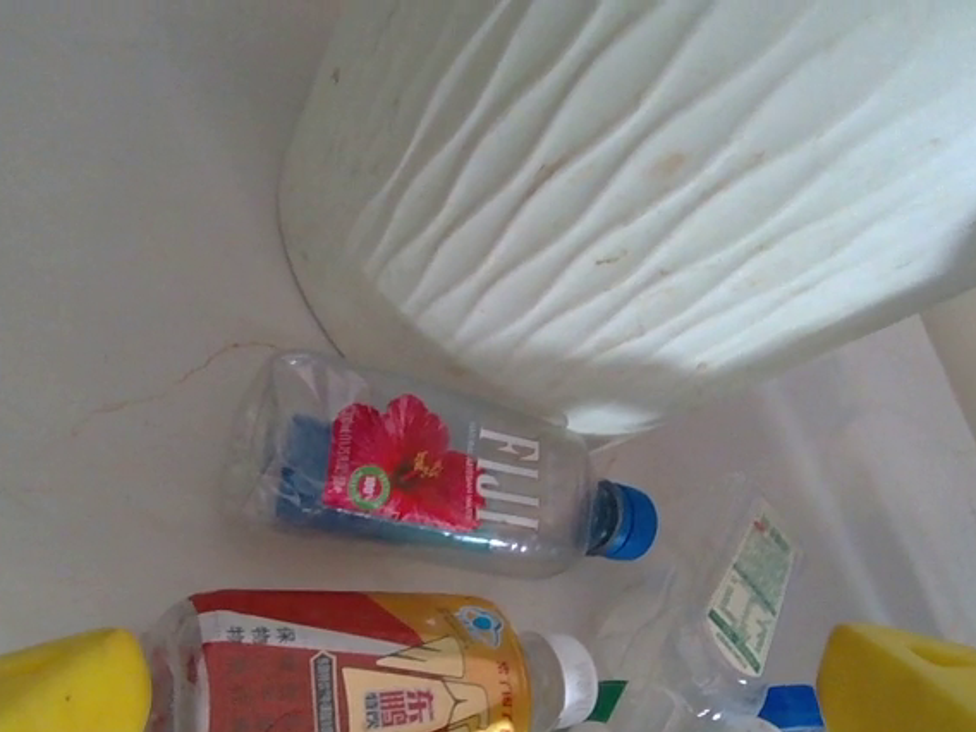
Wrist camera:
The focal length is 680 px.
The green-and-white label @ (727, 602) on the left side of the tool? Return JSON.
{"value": false}

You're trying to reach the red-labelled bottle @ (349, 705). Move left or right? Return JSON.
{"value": "left"}

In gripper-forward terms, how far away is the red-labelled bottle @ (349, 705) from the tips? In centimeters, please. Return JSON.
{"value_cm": 4.3}

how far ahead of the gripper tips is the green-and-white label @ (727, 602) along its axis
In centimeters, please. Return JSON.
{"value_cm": 12.5}

